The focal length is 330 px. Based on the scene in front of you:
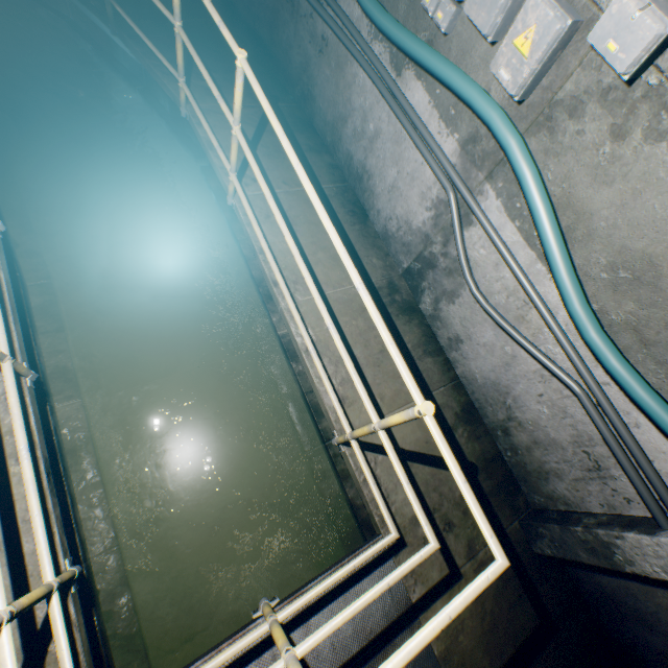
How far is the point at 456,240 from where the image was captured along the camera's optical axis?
2713 mm

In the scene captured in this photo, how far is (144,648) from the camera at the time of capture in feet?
8.06

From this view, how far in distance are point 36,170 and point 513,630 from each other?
20.8ft

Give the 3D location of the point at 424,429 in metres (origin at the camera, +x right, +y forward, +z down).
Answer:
(0.79, 2.93, 0.84)

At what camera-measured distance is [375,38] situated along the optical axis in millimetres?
2922

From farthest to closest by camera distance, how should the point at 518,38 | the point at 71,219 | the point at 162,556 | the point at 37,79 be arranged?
the point at 37,79 > the point at 71,219 > the point at 162,556 > the point at 518,38

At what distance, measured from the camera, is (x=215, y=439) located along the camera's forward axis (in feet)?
10.7

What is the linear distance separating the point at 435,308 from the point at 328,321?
1.51 metres

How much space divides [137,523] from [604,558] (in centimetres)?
356

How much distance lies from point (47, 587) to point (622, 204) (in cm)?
346

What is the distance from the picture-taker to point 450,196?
2.66 meters

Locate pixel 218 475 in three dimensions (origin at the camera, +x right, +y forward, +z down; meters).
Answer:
(-1.09, 3.15, 1.34)

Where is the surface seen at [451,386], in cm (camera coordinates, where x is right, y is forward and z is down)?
(113, 321, 51)

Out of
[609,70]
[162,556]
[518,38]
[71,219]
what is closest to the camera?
[609,70]

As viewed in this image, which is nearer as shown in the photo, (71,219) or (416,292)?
(416,292)

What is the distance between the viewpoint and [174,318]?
11.8ft

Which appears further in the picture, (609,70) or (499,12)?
(499,12)

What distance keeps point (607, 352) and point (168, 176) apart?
490 centimetres

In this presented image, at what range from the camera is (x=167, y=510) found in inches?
115

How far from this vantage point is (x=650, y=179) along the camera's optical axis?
167 centimetres

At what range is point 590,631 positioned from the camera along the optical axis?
2688 millimetres

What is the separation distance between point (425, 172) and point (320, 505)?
10.8 ft

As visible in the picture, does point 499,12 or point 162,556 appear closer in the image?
point 499,12
